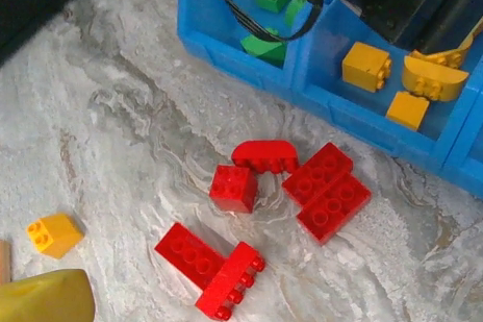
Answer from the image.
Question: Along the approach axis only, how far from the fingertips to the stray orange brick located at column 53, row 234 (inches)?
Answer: ~9.2 inches

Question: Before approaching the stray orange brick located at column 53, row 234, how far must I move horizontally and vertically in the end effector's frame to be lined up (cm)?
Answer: left by 22.2 centimetres and down by 17.7 centimetres

